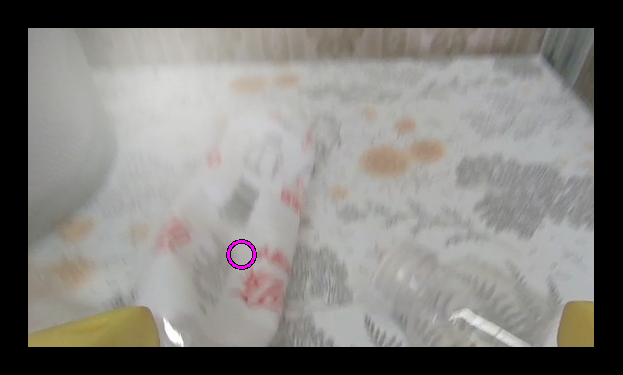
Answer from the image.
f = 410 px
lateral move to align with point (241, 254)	6.5 centimetres left
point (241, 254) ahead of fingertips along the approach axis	12.3 centimetres
